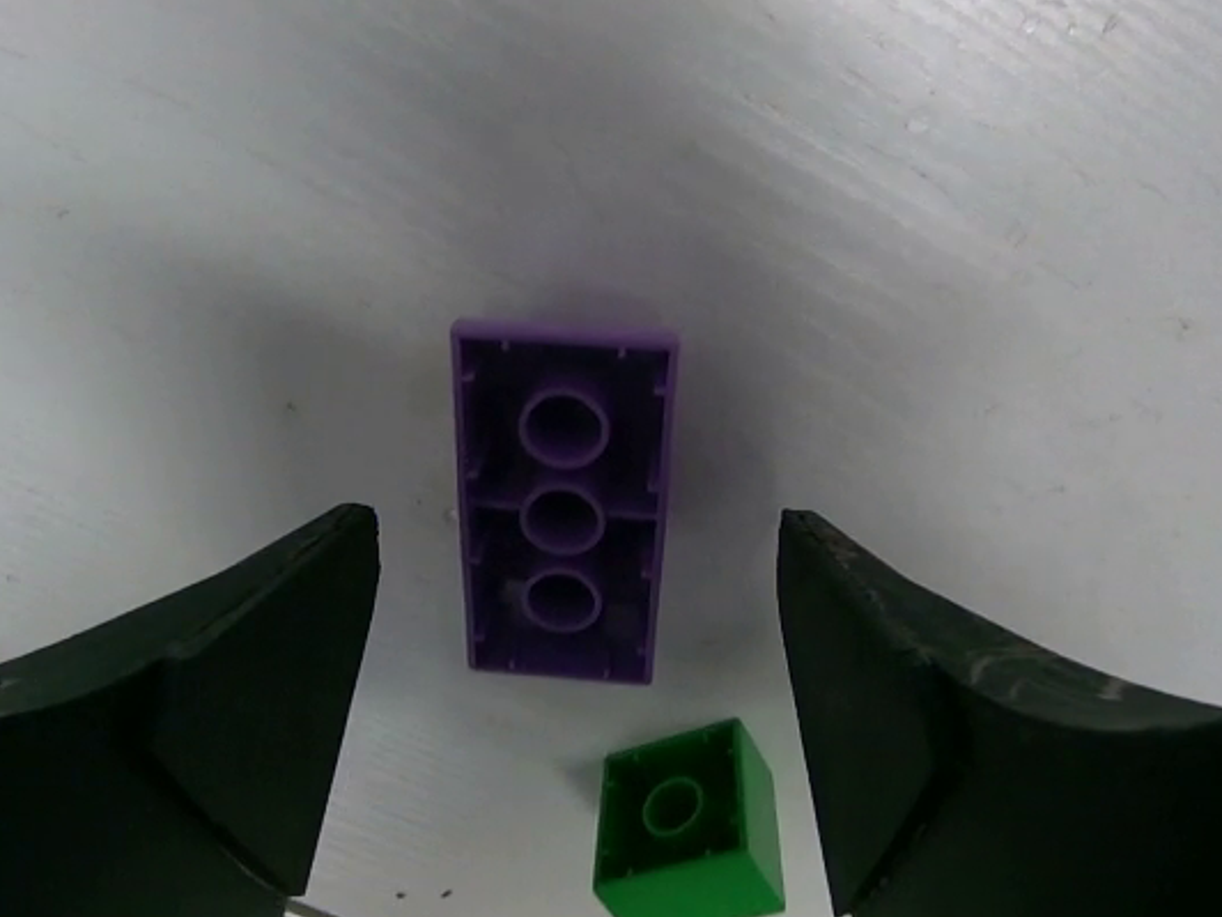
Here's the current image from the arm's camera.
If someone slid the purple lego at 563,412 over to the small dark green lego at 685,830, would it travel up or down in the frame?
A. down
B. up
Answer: A
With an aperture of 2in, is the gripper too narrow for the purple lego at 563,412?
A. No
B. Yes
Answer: A
